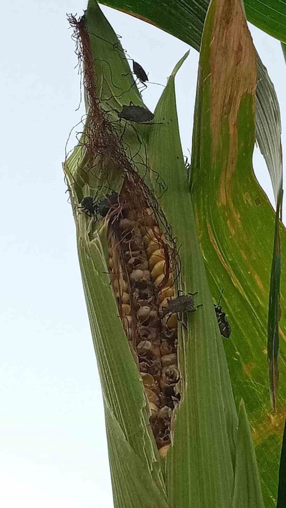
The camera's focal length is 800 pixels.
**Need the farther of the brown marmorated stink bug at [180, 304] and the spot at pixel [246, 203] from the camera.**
The spot at pixel [246, 203]

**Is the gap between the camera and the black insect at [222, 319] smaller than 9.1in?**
No

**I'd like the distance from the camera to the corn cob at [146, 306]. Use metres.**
0.354m

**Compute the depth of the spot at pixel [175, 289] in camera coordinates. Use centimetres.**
35.5cm

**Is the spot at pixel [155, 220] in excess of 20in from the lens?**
No

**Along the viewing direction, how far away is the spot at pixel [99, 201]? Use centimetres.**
37.3cm

